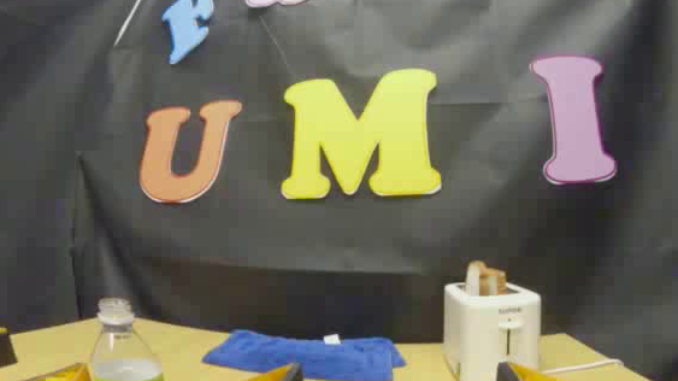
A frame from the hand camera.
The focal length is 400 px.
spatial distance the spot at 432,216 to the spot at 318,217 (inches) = 9.7
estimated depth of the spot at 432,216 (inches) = 30.0
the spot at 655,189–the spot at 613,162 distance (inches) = 4.7
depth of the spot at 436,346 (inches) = 28.6
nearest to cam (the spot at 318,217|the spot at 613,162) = spot at 613,162
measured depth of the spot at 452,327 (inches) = 23.7
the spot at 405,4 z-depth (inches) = 34.5
